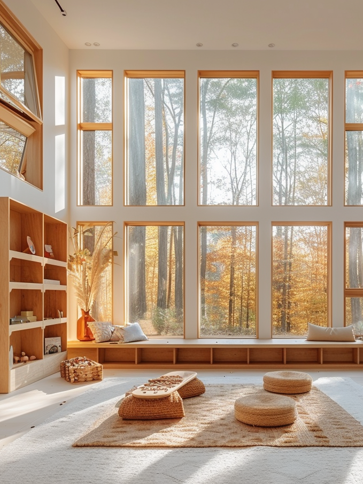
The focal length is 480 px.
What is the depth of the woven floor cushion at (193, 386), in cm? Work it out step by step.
Edges: (179, 395), (203, 383)
Physical size ≈ 28.0 cm
Size in the image = √((203 − 179)² + (395 − 383)²) = 27 px
Distance = focal length × physical size / size in the image = 480 × 28.0 / 27 = 497.8 cm
